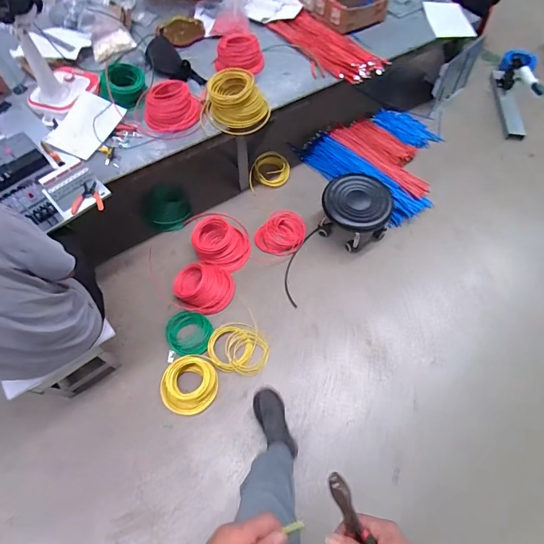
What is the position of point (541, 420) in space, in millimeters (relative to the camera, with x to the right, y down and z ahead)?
(1018, 561, 1398)

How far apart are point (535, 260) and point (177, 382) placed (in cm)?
167.9

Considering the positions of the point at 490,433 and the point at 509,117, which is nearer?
the point at 490,433

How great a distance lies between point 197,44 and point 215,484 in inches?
73.53

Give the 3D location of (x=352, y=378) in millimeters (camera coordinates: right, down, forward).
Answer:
(318, 420, 1453)

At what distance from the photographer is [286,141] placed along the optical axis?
201.4 centimetres

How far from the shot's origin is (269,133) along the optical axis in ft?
6.384

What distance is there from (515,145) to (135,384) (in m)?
2.260

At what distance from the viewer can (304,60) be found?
173.0cm

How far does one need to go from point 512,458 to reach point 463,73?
6.431 ft

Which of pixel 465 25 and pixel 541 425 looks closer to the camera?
pixel 541 425

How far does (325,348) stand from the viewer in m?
1.510

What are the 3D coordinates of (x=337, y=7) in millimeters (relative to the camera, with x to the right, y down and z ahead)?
(317, -1268, 1775)

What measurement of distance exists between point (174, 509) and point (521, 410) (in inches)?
52.31

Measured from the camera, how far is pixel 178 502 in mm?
1259

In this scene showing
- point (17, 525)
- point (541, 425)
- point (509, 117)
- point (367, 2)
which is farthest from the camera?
point (509, 117)

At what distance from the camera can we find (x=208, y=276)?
5.131ft

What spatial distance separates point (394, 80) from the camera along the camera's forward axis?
6.599 feet

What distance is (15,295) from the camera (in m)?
0.887

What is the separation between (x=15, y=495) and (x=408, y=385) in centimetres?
145.8

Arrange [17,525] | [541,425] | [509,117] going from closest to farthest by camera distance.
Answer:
[17,525] → [541,425] → [509,117]

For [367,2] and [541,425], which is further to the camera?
[367,2]

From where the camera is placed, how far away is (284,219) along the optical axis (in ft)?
5.707
